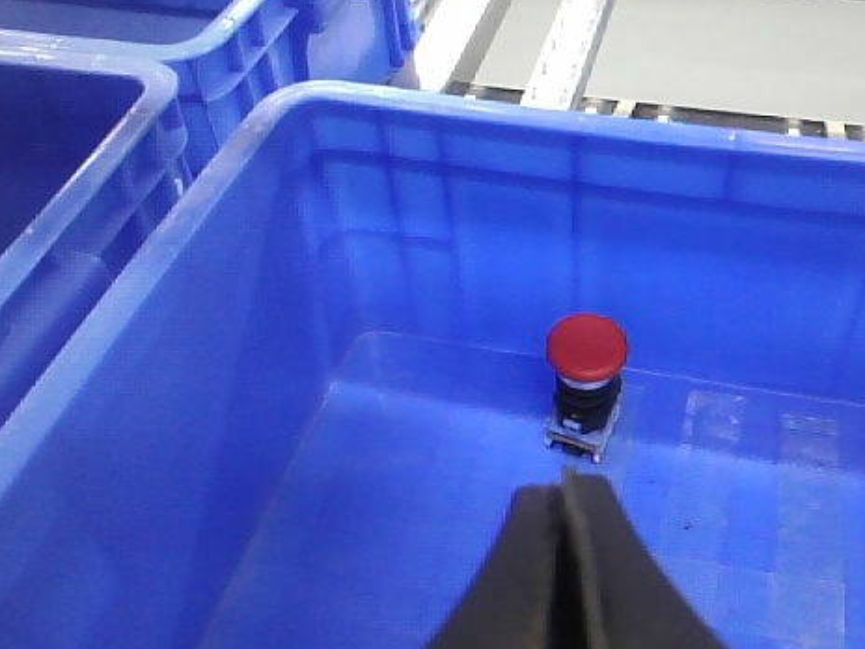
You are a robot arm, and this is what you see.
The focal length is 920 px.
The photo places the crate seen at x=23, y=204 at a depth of 52.0 centimetres.
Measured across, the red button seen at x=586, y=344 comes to 3.8 centimetres.
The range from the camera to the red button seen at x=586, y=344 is 42.6 centimetres.
